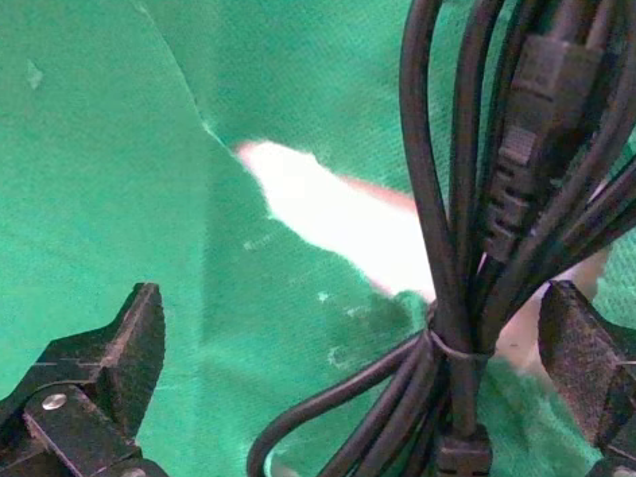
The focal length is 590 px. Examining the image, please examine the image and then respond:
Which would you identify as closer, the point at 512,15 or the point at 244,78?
the point at 512,15

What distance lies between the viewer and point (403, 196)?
0.174 meters

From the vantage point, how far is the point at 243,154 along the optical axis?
188 millimetres

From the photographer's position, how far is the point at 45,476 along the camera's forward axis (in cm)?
10.0

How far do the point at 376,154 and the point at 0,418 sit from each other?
0.116 meters

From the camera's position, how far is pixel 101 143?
0.207 m

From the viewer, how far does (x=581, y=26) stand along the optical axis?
11.8 centimetres

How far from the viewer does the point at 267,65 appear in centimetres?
17.5

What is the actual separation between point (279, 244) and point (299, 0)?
0.244ft

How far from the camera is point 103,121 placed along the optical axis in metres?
0.204

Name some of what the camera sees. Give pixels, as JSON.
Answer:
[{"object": "power cord", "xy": [497, 182]}]

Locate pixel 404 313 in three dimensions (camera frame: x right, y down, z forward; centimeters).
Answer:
(2.8, 2.4, 18.7)

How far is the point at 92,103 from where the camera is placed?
203 mm

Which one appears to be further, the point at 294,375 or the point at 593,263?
the point at 294,375

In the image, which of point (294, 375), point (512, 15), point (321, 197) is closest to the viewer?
point (512, 15)

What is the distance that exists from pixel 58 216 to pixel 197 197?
0.215 feet

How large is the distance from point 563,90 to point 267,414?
6.29 inches

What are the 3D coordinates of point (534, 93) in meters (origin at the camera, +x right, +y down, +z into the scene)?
(0.045, -0.030, 0.123)
